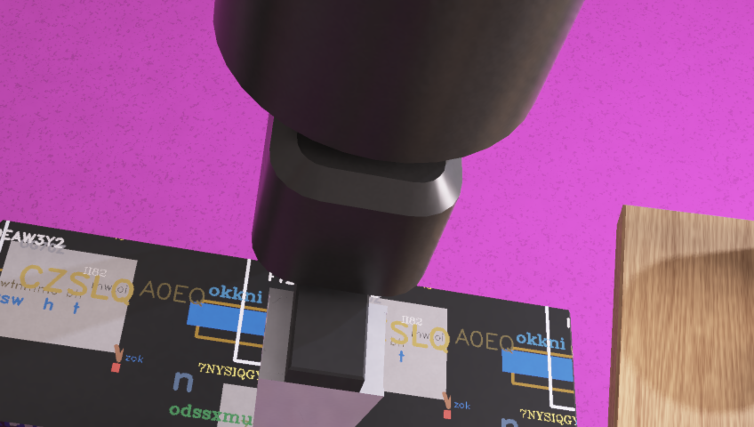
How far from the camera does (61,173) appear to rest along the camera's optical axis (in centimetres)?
168.9

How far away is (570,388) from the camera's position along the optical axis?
308 millimetres

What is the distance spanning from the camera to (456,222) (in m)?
1.620

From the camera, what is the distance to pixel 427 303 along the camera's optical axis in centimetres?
31.4

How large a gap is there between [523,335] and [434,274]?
1254mm

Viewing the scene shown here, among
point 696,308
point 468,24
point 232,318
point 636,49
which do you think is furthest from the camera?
point 636,49

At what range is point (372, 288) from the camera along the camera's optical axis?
0.669ft

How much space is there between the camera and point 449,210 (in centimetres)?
19.0

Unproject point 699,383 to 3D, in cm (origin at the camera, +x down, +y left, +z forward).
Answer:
(10.7, -20.3, 65.8)

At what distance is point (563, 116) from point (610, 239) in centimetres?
25.2

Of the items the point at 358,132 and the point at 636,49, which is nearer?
the point at 358,132

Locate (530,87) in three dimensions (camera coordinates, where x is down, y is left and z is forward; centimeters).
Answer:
(-2.2, -2.7, 18.3)

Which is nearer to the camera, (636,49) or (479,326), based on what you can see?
(479,326)

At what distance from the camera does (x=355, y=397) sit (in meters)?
0.207

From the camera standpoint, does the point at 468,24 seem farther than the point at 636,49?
No

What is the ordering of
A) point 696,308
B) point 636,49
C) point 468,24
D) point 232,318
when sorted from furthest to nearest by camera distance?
point 636,49 → point 696,308 → point 232,318 → point 468,24

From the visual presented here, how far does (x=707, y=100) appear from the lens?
1.754 metres

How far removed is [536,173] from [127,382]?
143.4 cm

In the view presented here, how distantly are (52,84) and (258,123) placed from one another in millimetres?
374

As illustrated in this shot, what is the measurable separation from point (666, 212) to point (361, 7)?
61.2 centimetres

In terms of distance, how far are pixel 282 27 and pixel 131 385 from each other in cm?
14.4

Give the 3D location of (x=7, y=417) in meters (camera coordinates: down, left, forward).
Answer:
(0.052, 0.095, 0.268)

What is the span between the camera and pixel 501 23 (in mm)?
160
